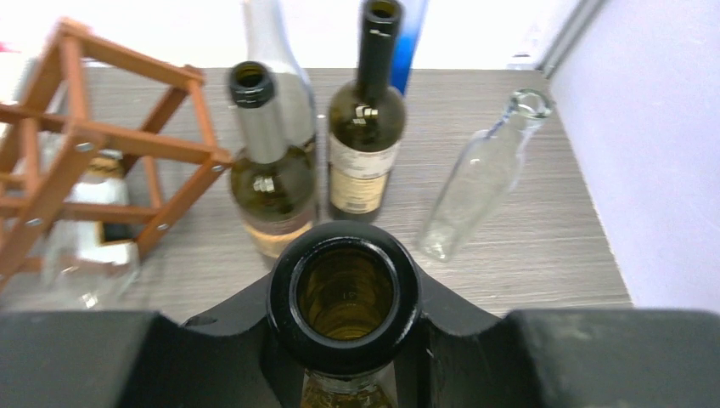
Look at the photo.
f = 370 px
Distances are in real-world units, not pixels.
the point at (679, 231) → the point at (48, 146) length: 69 cm
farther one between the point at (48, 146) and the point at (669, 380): The point at (48, 146)
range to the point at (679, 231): 43 cm
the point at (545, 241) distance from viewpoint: 50 cm
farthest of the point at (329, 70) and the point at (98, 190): The point at (329, 70)
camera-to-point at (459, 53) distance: 65 cm
